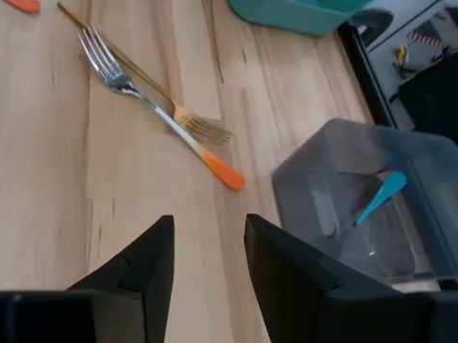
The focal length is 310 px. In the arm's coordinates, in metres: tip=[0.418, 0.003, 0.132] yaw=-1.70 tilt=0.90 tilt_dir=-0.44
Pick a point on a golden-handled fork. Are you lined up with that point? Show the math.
Golden-handled fork: at (208, 132)
Spot straight below the gripper: (128, 282)
Offset right in the picture ≈ 0.066 m
Offset up in the picture ≈ 0.146 m
Picture right, in the arm's axes = (cos(yaw), sin(yaw)) = (cos(-1.70), sin(-1.70)) = (-0.129, -0.992)
Picture up, in the arm's axes = (-sin(yaw), cos(yaw)) = (0.992, -0.129)
Move = offset right · picture right + offset up · picture up = 0.066 · (-0.129, -0.992) + 0.146 · (0.992, -0.129) = (0.136, -0.084) m
Goal = tip + move = (0.418, 0.003) + (0.136, -0.084) = (0.554, -0.081) m
Length of the move = √(0.136² + (-0.084)²) = 0.160 m
Lined up (within 0.02 m)? 0.160 ≥ 0.02, so no
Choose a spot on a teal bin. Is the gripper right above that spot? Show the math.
Teal bin: at (312, 17)
Spot straight below the gripper: (128, 282)
Offset right in the picture ≈ 0.210 m
Offset up in the picture ≈ 0.348 m
Picture right, in the arm's axes = (cos(yaw), sin(yaw)) = (cos(-1.70), sin(-1.70)) = (-0.129, -0.992)
Picture up, in the arm's axes = (-sin(yaw), cos(yaw)) = (0.992, -0.129)
Move = offset right · picture right + offset up · picture up = 0.210 · (-0.129, -0.992) + 0.348 · (0.992, -0.129) = (0.318, -0.253) m
Goal = tip + move = (0.418, 0.003) + (0.318, -0.253) = (0.736, -0.250) m
Length of the move = √(0.318² + (-0.253)²) = 0.406 m
Lined up (within 0.02 m)? 0.406 ≥ 0.02, so no
